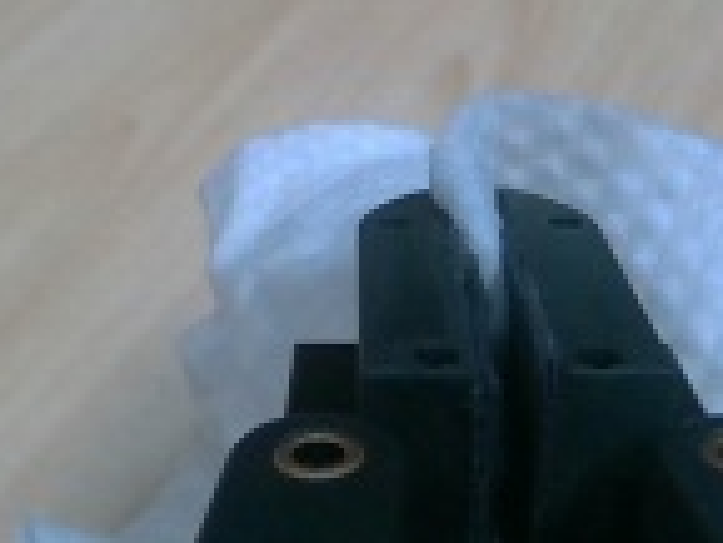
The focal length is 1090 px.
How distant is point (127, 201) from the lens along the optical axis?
0.275 m

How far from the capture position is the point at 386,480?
68mm

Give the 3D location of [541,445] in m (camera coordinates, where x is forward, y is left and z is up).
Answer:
(0.077, -0.013, -0.012)

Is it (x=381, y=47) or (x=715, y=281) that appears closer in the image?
(x=715, y=281)

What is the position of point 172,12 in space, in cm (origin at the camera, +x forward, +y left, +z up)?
(31.4, 5.5, 7.5)

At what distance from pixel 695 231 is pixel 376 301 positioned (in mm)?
41

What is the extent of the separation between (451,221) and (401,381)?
0.100 ft

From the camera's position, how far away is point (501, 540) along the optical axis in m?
0.089

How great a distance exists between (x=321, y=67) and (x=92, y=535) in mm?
142

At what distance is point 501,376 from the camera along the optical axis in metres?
0.092

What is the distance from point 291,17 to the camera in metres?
0.312

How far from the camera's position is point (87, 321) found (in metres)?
0.256

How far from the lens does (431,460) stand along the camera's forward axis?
0.078 meters

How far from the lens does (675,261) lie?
0.366 feet

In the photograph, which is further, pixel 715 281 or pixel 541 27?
pixel 541 27

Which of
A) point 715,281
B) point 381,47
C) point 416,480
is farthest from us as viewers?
point 381,47

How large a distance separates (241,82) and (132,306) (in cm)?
7.5

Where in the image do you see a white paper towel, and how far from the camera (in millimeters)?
(660, 251), 113 millimeters
